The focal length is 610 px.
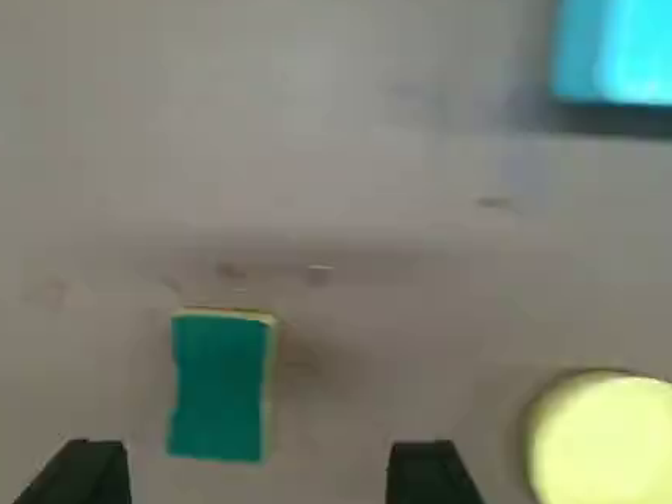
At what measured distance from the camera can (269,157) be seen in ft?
1.356

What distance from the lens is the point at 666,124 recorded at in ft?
1.366

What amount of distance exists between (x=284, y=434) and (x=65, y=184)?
237mm

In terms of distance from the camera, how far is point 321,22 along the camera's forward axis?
15.80 inches

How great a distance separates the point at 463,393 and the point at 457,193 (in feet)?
0.469

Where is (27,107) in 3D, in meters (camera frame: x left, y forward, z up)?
(0.211, 0.404, 0.099)

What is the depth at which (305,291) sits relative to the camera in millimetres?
427

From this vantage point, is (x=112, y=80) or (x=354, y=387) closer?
(x=112, y=80)

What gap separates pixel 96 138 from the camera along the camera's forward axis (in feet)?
1.340

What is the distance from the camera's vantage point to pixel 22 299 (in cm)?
42.4

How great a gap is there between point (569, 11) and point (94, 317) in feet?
1.242

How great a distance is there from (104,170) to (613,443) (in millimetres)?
394

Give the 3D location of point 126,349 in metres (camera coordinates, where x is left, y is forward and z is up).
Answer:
(0.152, 0.431, -0.071)

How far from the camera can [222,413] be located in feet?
1.344

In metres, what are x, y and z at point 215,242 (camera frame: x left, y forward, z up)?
(0.084, 0.421, 0.006)

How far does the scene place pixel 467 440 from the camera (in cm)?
44.6

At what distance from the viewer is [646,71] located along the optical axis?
40.6cm

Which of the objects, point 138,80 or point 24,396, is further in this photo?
point 24,396

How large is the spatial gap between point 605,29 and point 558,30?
0.069m

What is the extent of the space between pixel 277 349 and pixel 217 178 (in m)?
0.128
